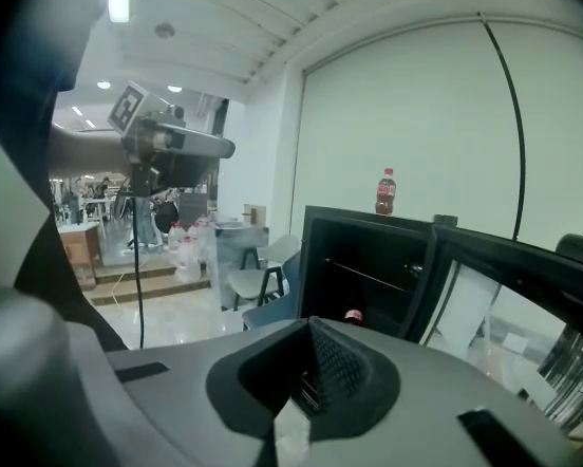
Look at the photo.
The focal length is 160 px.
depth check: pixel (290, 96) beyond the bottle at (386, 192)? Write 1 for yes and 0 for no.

1

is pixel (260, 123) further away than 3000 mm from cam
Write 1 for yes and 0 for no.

0

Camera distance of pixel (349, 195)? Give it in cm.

I'd say 110.6 cm.

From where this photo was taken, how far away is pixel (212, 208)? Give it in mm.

Looks like 3547 mm.

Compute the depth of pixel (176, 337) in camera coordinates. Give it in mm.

Approximately 1013 mm.

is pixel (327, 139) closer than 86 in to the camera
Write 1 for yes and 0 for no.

1

